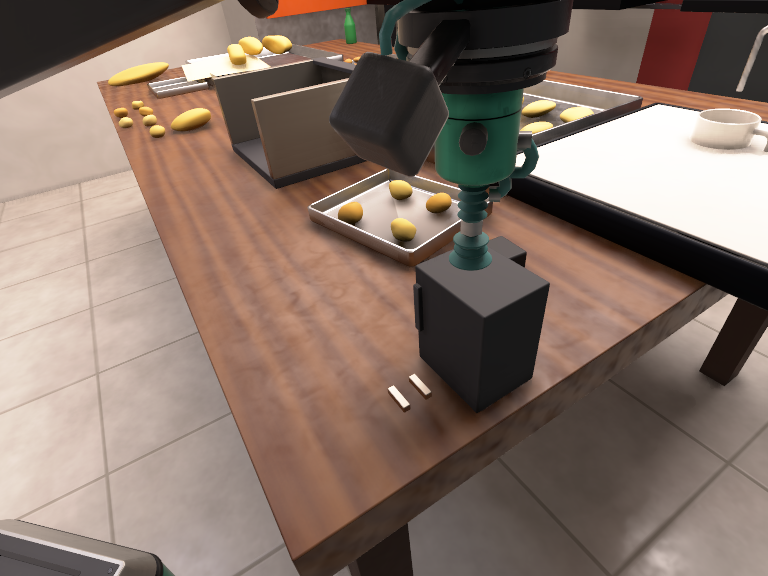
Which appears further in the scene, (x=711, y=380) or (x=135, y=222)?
(x=135, y=222)

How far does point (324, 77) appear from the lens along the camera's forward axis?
1160 mm

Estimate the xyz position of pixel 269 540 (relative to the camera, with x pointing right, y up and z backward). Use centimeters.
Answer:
(-29.9, -65.9, -111.5)

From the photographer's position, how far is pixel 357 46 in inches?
97.77

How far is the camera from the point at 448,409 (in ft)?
1.444

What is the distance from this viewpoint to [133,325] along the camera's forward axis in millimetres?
1877

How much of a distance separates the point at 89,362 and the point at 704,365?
7.397 ft

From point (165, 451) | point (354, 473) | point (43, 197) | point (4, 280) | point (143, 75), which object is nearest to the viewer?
point (354, 473)

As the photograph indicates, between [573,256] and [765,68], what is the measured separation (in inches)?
78.37

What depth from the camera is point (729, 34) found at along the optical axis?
6.142 ft

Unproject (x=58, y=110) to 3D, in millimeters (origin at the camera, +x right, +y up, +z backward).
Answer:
(-2347, 1280, -3079)

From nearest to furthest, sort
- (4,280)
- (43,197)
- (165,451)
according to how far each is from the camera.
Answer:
(165,451) < (4,280) < (43,197)

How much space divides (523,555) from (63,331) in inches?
78.75

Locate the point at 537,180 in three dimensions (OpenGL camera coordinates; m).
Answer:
(0.266, 0.186, -0.739)

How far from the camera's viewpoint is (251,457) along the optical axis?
1.362 ft

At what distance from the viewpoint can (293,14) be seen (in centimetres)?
281.1

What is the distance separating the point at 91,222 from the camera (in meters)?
2.760

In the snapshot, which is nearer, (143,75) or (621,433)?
(621,433)

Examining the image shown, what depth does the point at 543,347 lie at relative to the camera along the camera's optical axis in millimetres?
497

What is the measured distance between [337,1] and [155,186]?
8.468 feet

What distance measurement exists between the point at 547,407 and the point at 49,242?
121.26 inches

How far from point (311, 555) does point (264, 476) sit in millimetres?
83

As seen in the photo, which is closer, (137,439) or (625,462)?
(625,462)
